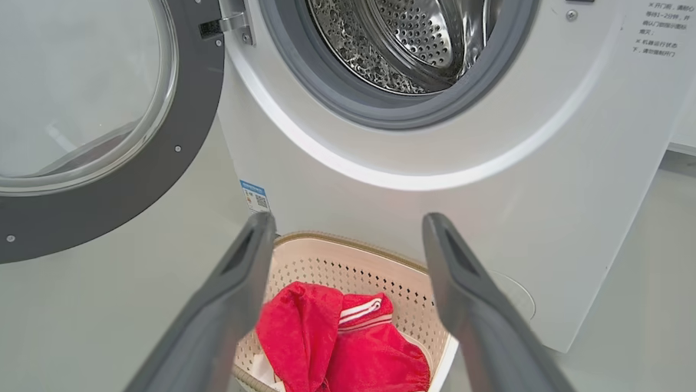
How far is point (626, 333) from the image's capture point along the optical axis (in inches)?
21.84

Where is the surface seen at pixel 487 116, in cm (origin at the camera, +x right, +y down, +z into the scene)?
(14.3, -8.2, 39.2)

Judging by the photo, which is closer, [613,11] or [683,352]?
[613,11]

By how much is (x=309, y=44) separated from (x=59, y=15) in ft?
0.911

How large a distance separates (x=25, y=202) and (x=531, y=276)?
21.79 inches

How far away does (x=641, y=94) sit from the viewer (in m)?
0.296

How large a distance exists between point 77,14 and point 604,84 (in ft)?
1.545

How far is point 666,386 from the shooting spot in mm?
493

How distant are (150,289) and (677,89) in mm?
753

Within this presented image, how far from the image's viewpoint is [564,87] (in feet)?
1.100

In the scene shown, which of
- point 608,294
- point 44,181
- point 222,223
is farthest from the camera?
point 222,223

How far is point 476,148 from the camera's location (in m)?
0.417

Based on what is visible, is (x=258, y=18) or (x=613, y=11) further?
(x=258, y=18)

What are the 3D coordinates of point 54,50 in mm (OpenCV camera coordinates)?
(-277, -138, 336)

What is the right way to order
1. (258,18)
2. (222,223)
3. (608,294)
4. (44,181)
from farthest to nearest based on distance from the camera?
(222,223)
(608,294)
(258,18)
(44,181)

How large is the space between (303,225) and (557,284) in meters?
0.382

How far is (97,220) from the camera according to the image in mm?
417

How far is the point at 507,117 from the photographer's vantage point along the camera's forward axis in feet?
1.246

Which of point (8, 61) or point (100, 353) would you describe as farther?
point (100, 353)

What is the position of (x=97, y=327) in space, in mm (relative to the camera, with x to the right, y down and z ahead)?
(-417, 219, 608)

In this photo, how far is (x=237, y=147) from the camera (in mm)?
624

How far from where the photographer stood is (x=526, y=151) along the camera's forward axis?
0.372 m

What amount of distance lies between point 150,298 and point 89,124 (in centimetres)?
38.0
